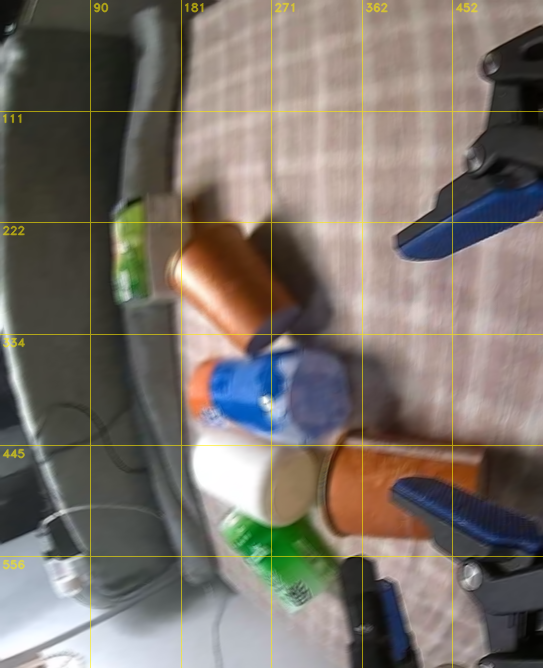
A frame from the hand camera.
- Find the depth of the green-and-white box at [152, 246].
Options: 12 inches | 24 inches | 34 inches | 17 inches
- 12 inches
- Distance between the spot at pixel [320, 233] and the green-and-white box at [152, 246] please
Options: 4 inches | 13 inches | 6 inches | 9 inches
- 6 inches
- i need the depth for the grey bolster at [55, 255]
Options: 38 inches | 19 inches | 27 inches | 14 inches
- 14 inches
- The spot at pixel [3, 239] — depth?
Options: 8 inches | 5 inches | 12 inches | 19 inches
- 12 inches
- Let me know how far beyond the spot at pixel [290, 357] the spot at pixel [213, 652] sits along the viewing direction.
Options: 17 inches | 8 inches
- 8 inches
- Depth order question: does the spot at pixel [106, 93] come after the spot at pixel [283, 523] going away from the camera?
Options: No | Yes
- Yes
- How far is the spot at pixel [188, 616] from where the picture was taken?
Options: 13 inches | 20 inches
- 20 inches
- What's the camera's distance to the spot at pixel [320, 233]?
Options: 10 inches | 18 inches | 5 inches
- 10 inches
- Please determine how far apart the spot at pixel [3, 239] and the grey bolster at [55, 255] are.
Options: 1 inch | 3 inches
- 3 inches
